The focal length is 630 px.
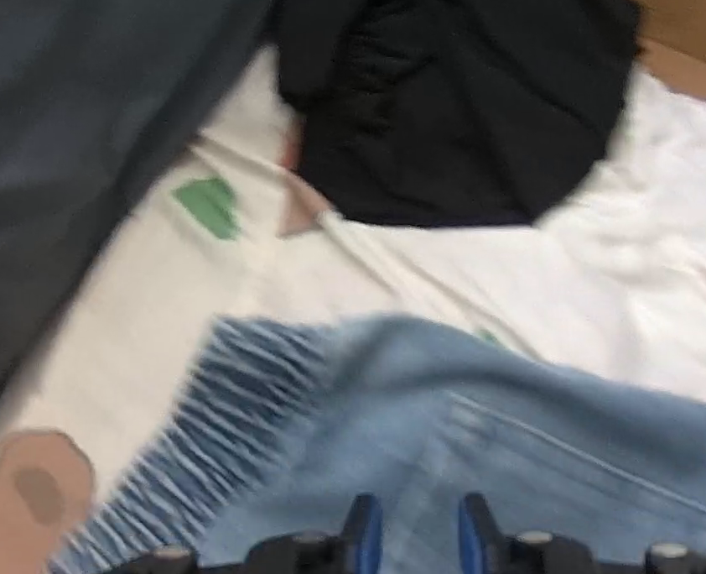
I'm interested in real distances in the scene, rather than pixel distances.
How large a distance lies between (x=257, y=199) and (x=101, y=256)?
9.9 cm

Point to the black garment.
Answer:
(448, 80)

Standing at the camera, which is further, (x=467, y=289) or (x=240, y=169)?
(x=240, y=169)

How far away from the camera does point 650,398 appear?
0.737 feet

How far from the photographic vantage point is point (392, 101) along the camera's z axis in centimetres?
36.3

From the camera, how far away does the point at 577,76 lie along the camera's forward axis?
1.209ft

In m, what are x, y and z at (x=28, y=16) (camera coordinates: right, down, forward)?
(-0.157, -0.132, 0.250)

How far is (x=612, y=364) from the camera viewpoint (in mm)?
291

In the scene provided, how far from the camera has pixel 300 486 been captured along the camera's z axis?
0.19 metres

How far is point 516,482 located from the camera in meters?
0.21

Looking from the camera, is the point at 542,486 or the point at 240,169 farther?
the point at 240,169

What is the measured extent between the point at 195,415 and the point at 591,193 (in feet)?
0.92

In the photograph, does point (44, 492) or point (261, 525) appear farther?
point (44, 492)

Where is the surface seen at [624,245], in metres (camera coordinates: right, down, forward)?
(0.159, -0.027, 0.344)

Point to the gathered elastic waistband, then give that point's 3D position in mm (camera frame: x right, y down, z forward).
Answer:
(230, 417), at (-40, 41, 196)

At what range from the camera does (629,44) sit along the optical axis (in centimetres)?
39.5

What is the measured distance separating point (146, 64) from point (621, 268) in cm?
29.4

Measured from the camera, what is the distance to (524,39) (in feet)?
1.20

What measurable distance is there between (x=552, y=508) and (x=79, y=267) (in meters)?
0.27
